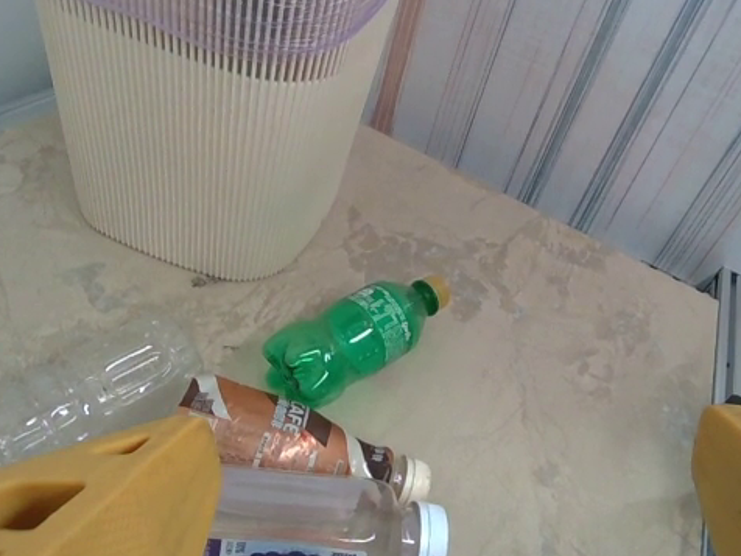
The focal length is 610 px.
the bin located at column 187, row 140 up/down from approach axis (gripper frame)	0.06 m down
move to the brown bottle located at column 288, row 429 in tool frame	0.10 m to the left; 0.20 m down; 0.20 m forward
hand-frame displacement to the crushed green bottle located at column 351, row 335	0.07 m to the left; 0.19 m down; 0.28 m forward
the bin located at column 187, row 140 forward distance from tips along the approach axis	0.32 m
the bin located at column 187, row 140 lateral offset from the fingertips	0.18 m to the left
